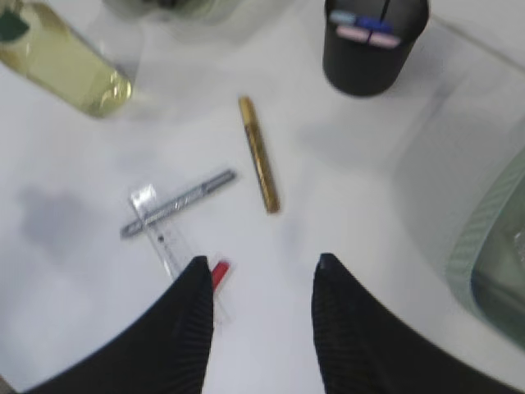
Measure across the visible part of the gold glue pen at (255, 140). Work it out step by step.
True size ≈ 12.6 cm
Opposite edges: (244, 96), (274, 213)
Size in the image = √((274 - 244)² + (213 - 96)²) = 121 px
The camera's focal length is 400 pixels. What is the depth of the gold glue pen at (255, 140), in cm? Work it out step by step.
Distance from the camera = focal length · true size / size in the image = 400 · 12.6 / 121 = 41.7 cm
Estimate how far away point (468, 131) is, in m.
0.394
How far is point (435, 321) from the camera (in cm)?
36.3
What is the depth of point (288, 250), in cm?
39.0
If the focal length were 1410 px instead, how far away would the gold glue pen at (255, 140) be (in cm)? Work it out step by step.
Distance from the camera = focal length · true size / size in the image = 1410 · 12.6 / 121 = 146.8 cm
